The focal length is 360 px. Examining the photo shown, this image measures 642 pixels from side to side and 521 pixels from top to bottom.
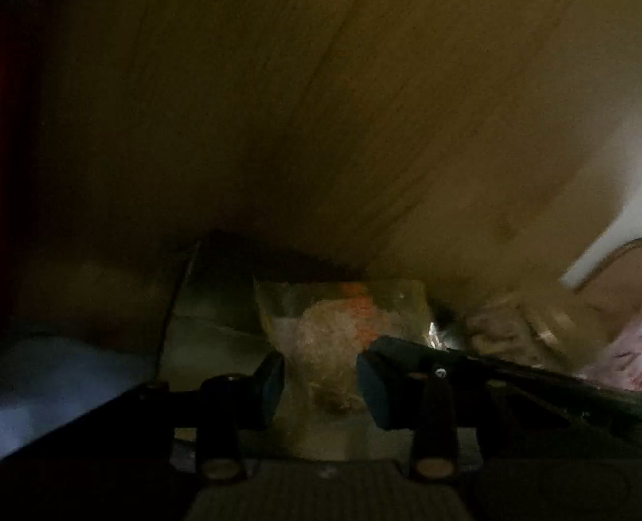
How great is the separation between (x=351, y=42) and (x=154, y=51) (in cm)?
8.2

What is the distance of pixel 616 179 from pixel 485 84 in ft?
0.447

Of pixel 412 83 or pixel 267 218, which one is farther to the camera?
pixel 267 218

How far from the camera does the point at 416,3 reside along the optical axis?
0.116 meters

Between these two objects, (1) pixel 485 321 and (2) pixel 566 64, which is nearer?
(2) pixel 566 64

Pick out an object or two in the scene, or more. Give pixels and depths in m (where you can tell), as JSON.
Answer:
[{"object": "clear snack packet", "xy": [333, 325]}, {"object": "wooden panel", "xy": [319, 86], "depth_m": 0.142}, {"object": "white wall", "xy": [635, 213], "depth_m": 0.212}]

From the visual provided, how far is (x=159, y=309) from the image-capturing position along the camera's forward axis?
0.715 ft

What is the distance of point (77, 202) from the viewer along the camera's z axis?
164 millimetres

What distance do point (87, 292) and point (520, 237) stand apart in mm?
288

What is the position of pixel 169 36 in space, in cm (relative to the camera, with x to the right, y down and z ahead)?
(-6.2, -9.2, 11.9)

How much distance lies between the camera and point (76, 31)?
0.349 feet

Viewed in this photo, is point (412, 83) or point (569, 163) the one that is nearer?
point (412, 83)

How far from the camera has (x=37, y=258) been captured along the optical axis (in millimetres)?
181

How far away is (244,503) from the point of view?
47 mm

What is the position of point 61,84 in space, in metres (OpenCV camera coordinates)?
(-0.121, -0.083, 0.121)

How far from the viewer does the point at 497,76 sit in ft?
0.454

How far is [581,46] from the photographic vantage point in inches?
4.78

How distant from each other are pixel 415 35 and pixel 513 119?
6.8cm
